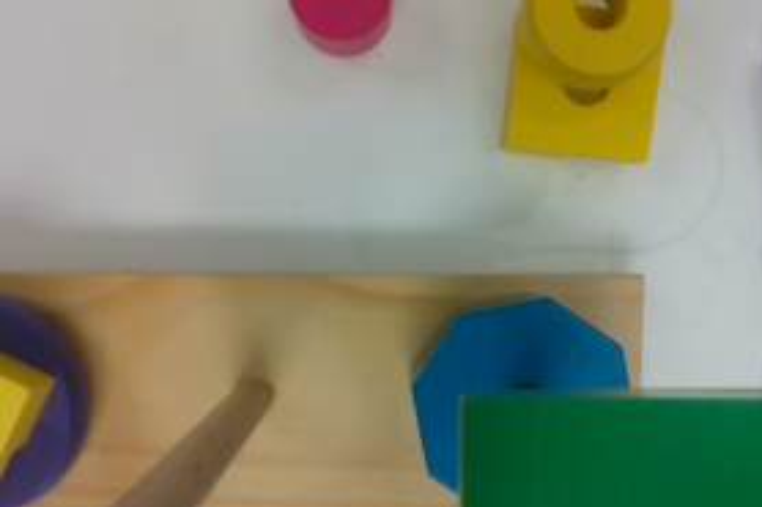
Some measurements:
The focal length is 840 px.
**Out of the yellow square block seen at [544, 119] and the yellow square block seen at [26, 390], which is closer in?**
The yellow square block seen at [26, 390]

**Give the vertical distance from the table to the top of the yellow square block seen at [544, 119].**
2.0 centimetres

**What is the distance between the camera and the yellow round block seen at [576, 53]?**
27.0 centimetres

